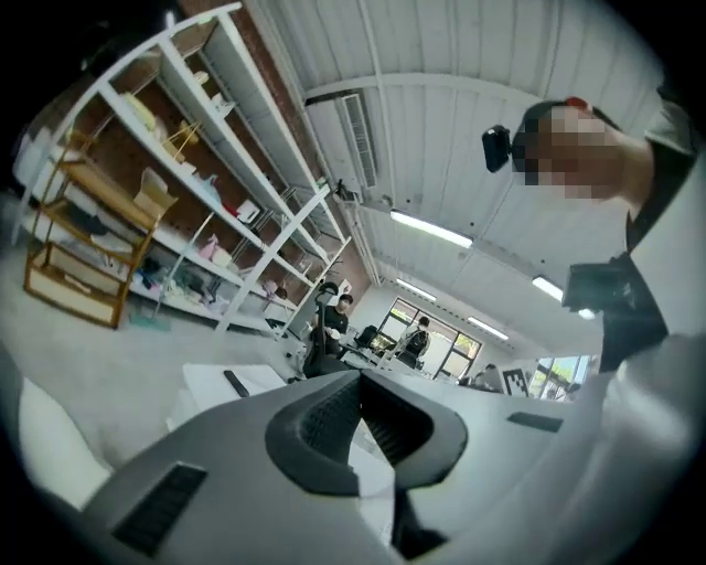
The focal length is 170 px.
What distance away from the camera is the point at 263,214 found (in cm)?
182.5

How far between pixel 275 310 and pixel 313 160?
8.125 feet

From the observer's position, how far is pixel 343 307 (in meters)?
2.38

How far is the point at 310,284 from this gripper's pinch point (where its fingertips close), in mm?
2275

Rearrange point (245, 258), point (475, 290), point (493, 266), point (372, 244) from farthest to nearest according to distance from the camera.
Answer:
point (372, 244) > point (475, 290) > point (493, 266) > point (245, 258)

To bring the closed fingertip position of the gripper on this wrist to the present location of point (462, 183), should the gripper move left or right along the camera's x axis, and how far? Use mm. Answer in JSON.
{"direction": "right", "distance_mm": 1225}

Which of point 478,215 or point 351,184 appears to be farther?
point 351,184

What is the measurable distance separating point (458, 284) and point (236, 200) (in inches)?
161.59

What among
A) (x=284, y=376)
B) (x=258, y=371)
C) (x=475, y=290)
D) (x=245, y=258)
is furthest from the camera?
(x=475, y=290)

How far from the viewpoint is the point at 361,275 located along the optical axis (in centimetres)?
500.5

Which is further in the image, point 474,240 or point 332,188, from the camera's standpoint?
point 332,188

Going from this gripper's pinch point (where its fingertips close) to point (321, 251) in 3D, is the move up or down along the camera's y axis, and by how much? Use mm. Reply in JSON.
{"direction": "up", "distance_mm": 512}

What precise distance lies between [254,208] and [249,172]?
0.39 meters

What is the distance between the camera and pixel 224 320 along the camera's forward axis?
139.4cm

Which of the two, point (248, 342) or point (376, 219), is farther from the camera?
point (376, 219)

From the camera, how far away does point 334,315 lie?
91.63 inches

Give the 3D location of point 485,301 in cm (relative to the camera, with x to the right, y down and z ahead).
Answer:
(288.0, 37.3, 315.0)

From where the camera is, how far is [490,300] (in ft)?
9.90

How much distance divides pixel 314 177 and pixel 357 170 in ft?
2.19

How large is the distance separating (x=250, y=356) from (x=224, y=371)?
3.716 ft

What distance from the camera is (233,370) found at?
57.4 cm

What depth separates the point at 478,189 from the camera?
4.885ft

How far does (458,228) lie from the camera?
2.16 meters

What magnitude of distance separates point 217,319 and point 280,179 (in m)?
1.76

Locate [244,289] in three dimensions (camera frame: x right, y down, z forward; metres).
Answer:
(-1.102, 0.046, 1.474)

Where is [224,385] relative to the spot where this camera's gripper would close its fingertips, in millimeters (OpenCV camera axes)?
(-493, 320, 357)

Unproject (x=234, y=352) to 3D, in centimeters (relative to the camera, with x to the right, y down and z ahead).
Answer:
(-114.3, 63.8, 130.9)
